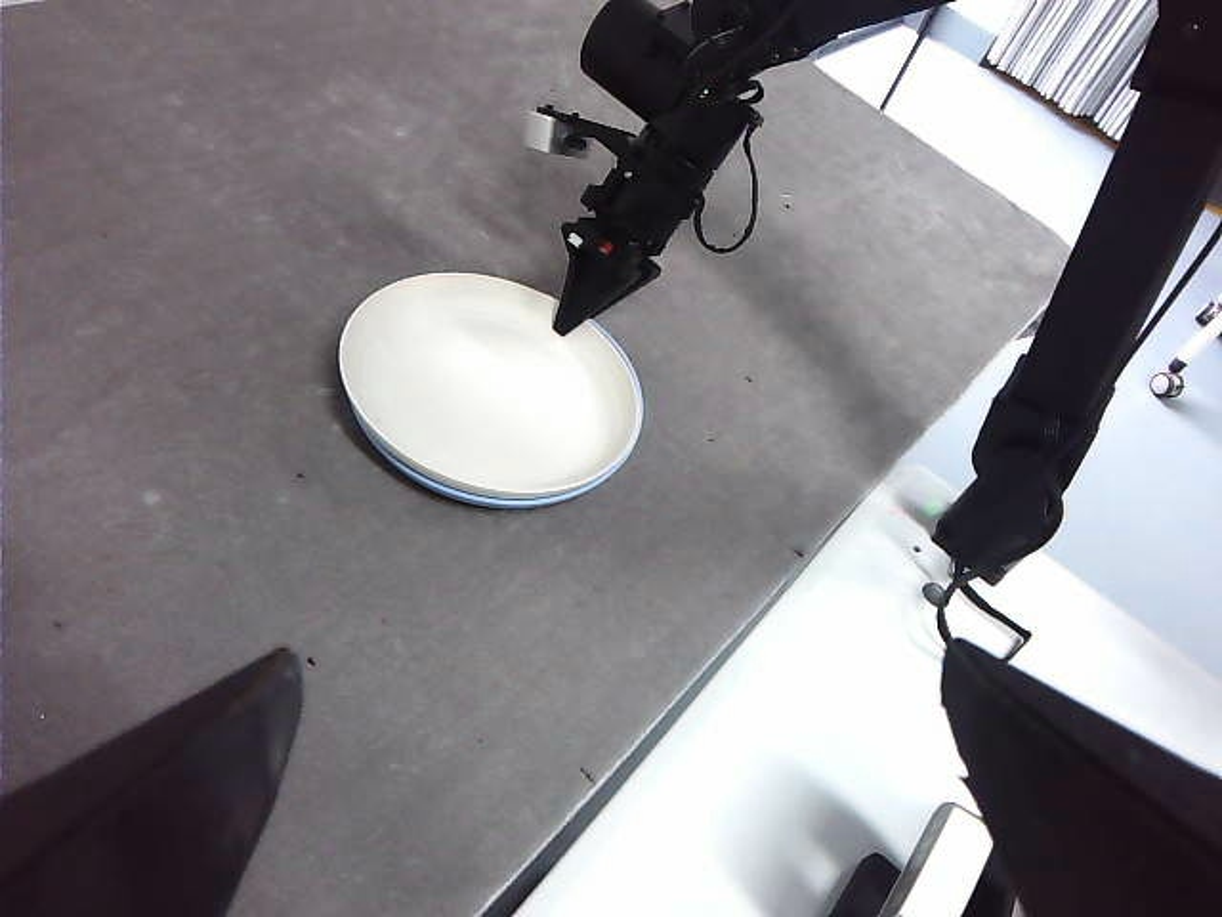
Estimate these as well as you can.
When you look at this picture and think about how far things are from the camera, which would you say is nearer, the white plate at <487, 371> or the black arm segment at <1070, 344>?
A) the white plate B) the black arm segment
B)
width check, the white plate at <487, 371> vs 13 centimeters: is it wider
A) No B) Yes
B)
